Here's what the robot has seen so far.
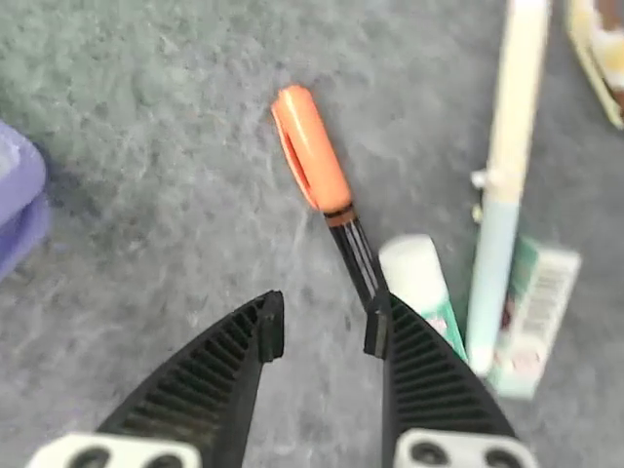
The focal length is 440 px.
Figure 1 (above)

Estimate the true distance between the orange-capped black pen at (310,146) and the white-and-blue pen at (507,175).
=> The distance is about 0.072 meters.
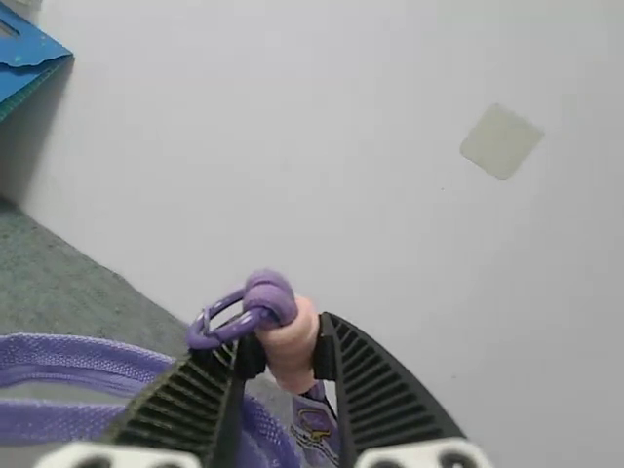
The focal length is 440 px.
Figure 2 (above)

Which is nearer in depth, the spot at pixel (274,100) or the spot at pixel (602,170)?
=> The spot at pixel (602,170) is closest.
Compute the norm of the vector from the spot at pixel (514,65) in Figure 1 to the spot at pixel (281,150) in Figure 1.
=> Estimated: 0.087 meters.
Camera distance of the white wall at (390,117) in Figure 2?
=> I'd say 0.452 meters.
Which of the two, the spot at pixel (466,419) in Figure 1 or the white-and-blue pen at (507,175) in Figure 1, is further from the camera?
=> The white-and-blue pen at (507,175) in Figure 1 is further.
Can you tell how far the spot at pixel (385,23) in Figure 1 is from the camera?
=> Close to 0.155 meters.
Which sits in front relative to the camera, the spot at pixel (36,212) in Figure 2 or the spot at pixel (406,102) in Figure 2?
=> That would be the spot at pixel (406,102) in Figure 2.
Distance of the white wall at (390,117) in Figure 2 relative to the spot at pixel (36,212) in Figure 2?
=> It comes to 0.473 meters.
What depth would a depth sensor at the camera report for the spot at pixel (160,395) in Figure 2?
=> It's about 0.084 meters away.
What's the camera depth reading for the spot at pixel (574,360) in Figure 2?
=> About 0.437 meters from the camera.
